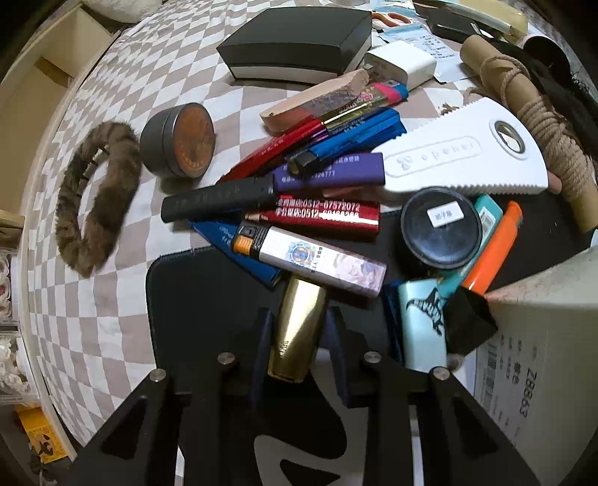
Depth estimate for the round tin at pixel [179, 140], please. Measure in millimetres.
115 mm.

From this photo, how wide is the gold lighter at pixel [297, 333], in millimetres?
23 mm.

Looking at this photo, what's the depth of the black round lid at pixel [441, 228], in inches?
3.9 in.

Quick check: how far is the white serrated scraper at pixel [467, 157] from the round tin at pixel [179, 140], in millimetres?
179 mm.

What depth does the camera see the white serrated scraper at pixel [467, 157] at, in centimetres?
10.4 cm.

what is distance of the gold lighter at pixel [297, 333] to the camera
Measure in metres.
0.110 m.

